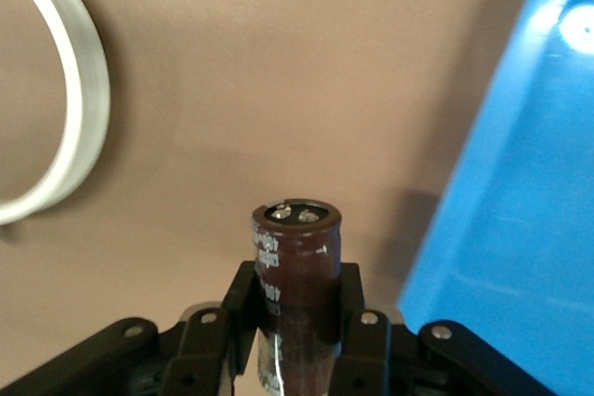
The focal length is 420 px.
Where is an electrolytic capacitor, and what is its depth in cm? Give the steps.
Location: (298, 272)
Edges: (263, 297), (339, 297)
Size in pixels = 339 - 263 = 76 px
Physical size ≈ 2.5 cm
Distance from the camera = focal length * physical size / size in pixels = 420 * 2.5 / 76 = 13.8 cm
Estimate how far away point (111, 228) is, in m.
0.241
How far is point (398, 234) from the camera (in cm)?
21.9
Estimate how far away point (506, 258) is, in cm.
21.2
